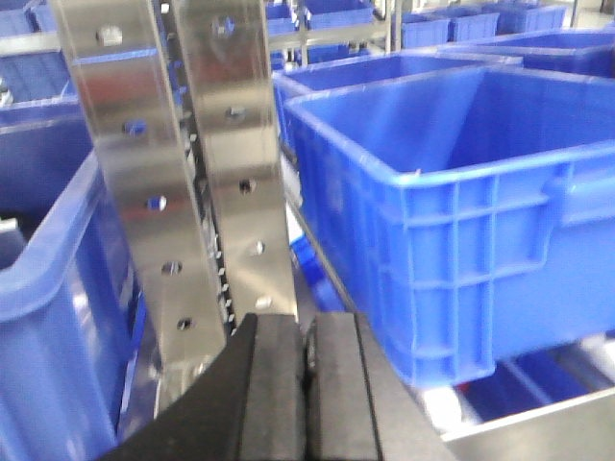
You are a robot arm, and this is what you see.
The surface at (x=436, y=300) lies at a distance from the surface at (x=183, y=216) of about 7.4 inches.
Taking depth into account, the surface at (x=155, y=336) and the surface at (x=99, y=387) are 3.4 inches apart.
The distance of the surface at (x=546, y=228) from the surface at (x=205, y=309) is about 9.8 inches.
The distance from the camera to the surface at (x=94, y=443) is 11.3 inches.
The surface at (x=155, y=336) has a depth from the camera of 14.5 inches.
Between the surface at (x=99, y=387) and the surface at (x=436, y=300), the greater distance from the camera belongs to the surface at (x=436, y=300).
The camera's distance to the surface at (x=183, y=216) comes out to 12.2 inches.
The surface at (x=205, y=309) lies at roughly 13.9 inches from the camera.
